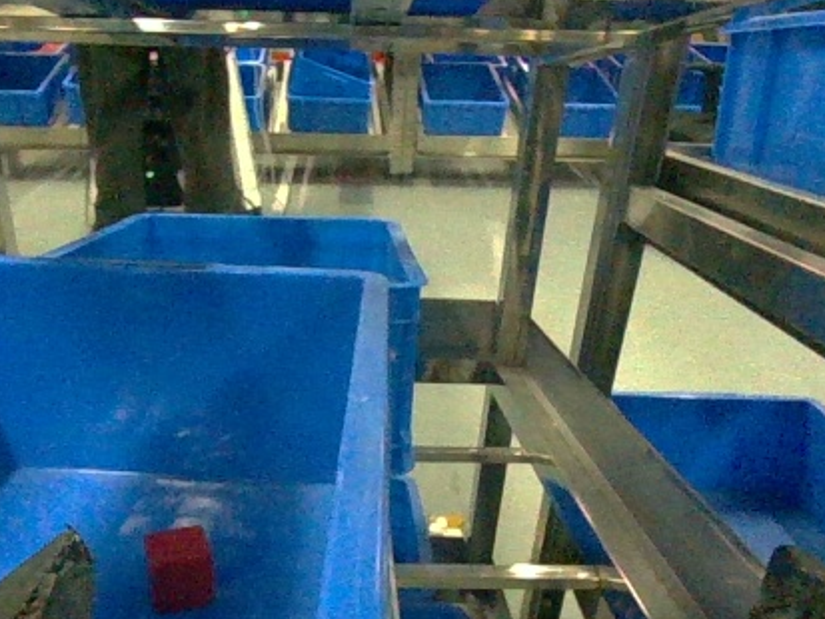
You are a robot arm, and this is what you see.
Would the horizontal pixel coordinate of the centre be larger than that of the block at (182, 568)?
yes
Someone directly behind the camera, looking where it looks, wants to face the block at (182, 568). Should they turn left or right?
left
